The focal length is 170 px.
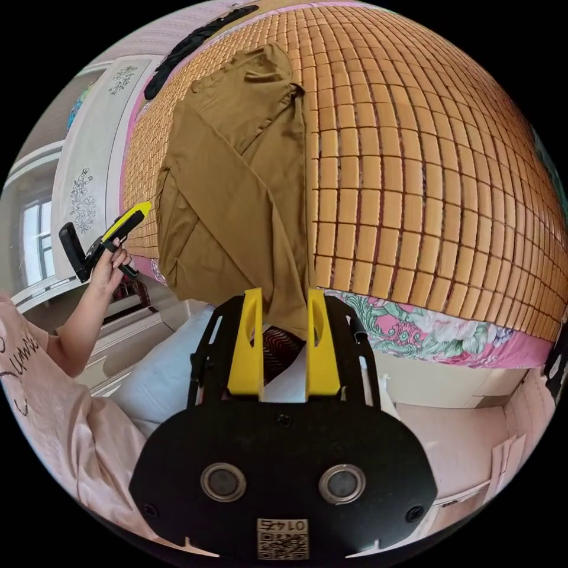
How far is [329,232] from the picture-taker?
0.588ft

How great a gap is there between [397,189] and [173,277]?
1.527 feet

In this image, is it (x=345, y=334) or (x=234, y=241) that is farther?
(x=234, y=241)

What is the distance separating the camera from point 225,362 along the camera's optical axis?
0.07 metres

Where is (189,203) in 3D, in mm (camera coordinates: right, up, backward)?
(-181, 163, -263)

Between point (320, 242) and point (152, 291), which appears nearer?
point (320, 242)

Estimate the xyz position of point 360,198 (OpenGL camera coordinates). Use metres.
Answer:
(0.082, 0.097, -0.151)

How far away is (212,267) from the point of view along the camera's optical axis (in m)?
0.27

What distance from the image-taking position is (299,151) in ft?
0.49

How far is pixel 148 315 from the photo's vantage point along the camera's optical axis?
2.06 m

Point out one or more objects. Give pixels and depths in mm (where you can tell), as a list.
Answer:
- mat (414, 178): 115 mm
- white cabinet (89, 178)
- shirt (230, 178): 207 mm

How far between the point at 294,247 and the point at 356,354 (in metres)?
0.14

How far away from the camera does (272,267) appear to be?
22.0 centimetres

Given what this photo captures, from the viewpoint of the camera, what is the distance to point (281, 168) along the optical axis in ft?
0.54

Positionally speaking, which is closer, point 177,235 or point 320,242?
point 320,242

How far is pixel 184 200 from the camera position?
267 mm

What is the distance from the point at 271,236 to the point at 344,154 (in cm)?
13.4

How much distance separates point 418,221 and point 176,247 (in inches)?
16.80
